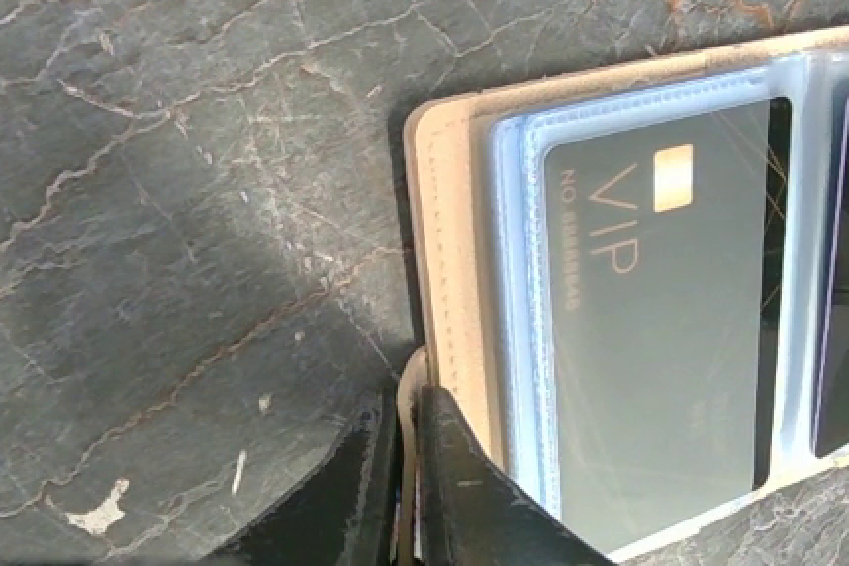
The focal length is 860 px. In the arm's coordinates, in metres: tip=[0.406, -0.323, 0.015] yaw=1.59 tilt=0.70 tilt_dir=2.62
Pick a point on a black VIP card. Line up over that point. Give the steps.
Black VIP card: pixel (661, 321)
Where the gripper would land: (396, 398)
Error right in the picture: about 0.054 m
Error up in the picture: about 0.009 m
Picture right, in the arm's axes = (cos(yaw), sin(yaw)) = (cos(1.59), sin(1.59)) = (-0.019, 1.000)
Picture up, in the arm's axes = (-sin(yaw), cos(yaw)) = (-1.000, -0.019)
Move = error right * picture right + error up * picture up = 0.054 * (-0.019, 1.000) + 0.009 * (-1.000, -0.019) = (-0.010, 0.054) m
New position = tip + move = (0.406, -0.323) + (-0.010, 0.054) = (0.396, -0.269) m
Length of the move = sqrt((-0.010)^2 + 0.054^2) = 0.055 m
Lined up before moving (within 0.02 m)? 0.055 >= 0.02, so no
